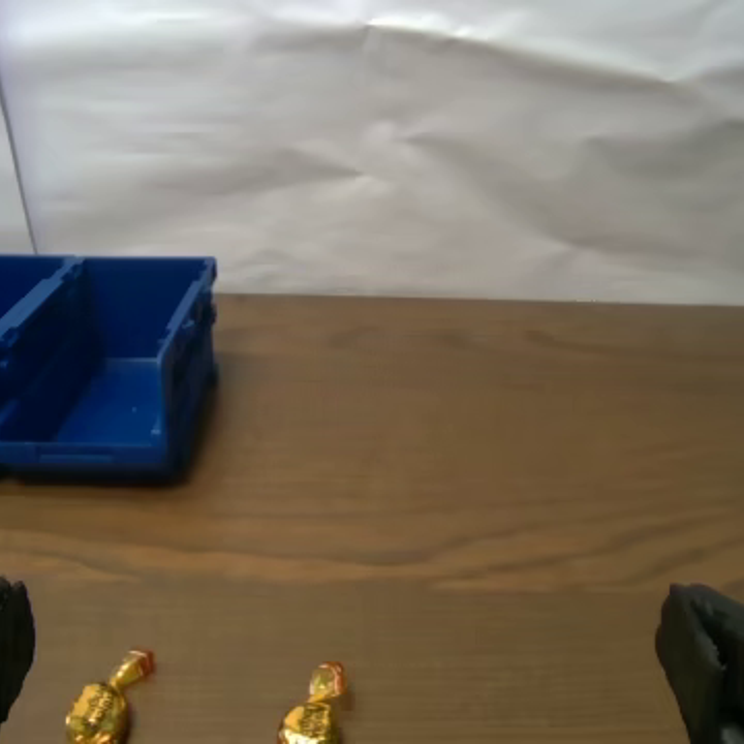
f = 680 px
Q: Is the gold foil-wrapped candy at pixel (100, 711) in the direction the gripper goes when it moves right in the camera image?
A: no
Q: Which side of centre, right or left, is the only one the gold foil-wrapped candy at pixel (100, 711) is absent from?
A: right
